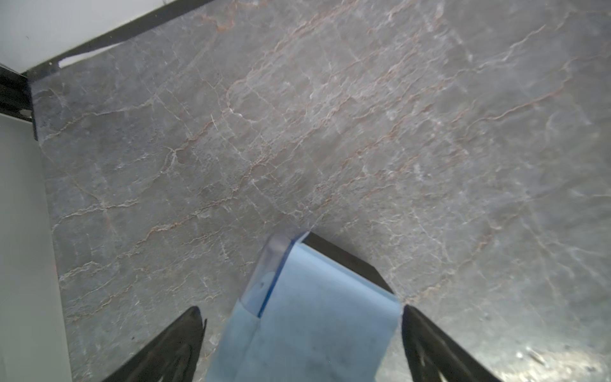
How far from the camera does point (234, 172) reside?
6.04 inches

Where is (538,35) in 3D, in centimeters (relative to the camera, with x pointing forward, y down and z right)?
(13.4, -9.3, 14.7)

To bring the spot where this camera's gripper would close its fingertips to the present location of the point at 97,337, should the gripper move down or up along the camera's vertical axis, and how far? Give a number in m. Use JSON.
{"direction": "down", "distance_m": 0.049}

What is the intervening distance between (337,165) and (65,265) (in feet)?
0.726

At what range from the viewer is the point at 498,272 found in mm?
126

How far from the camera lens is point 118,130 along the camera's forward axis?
0.170 meters

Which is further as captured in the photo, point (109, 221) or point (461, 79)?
point (109, 221)

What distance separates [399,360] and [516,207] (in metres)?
0.112

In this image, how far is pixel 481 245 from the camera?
129mm

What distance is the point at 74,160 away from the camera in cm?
17.3

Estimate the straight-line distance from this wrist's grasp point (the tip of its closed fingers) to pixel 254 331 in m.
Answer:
0.022

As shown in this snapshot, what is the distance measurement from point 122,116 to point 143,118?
2.0 centimetres

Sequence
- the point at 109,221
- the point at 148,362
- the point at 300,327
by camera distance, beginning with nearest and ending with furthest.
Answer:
the point at 148,362 < the point at 300,327 < the point at 109,221

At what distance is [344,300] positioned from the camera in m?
0.085

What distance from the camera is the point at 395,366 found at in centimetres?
13.0

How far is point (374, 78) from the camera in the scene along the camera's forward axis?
0.477 feet

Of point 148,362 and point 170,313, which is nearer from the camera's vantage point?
point 148,362

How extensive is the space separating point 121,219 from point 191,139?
0.078 m

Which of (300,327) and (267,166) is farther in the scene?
(267,166)

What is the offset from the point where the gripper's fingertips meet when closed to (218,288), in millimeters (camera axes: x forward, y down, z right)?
(53, 12, -59)

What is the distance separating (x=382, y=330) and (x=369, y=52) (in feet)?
0.510

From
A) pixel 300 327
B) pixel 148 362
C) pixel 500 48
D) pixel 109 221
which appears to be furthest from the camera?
pixel 109 221

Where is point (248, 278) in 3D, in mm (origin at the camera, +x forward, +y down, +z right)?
(146, 55, -38)

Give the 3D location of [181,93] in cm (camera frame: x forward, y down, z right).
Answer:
(16.5, -7.2, -9.4)

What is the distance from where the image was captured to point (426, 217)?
13.4 cm

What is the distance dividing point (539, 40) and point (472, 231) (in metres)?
0.120

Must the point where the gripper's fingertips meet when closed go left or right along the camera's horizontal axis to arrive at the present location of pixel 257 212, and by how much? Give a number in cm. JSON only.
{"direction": "left", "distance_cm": 3.2}
